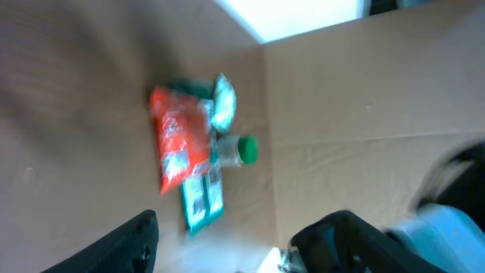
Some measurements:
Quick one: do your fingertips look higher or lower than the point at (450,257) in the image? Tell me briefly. The fingertips are higher in the image.
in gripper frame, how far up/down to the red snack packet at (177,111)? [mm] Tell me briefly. The gripper should go 69mm down.
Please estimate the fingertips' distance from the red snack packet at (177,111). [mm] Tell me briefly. The red snack packet is 340mm away.
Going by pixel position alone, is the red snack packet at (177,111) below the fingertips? No.
